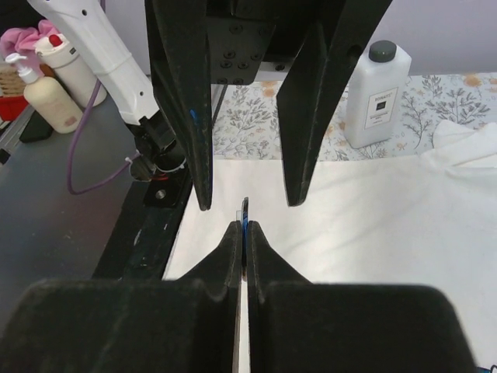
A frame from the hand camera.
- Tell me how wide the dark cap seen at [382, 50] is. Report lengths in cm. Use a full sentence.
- The width of the dark cap seen at [382, 50] is 3.4 centimetres.
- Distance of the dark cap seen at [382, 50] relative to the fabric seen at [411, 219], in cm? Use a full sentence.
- The segment joining the fabric seen at [411, 219] and the dark cap seen at [382, 50] has a length of 24.7 centimetres.
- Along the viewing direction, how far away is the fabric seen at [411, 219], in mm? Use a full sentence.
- The fabric seen at [411, 219] appears at a camera distance of 454 millimetres.
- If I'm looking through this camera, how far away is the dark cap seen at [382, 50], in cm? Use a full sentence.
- The camera sees the dark cap seen at [382, 50] at a depth of 41.8 centimetres.
